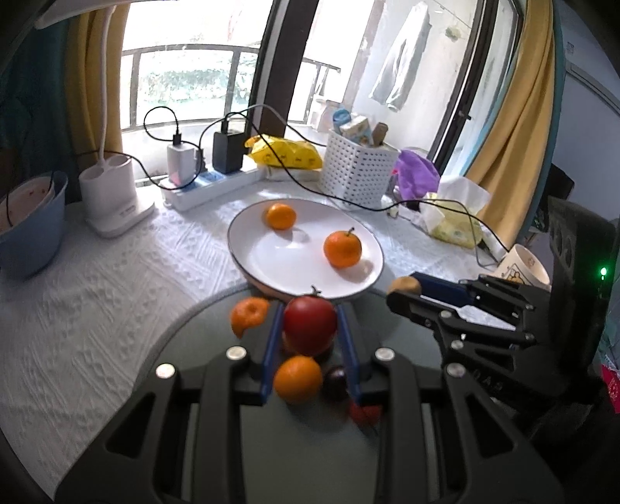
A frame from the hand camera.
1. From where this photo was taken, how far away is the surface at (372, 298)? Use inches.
10.0 inches
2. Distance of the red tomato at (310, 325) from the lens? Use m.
0.117 meters
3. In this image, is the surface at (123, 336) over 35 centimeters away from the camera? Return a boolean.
False
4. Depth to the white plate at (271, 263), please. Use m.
0.257 meters
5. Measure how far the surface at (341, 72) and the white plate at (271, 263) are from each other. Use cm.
224.8 centimeters
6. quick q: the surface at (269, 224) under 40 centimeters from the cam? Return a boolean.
True
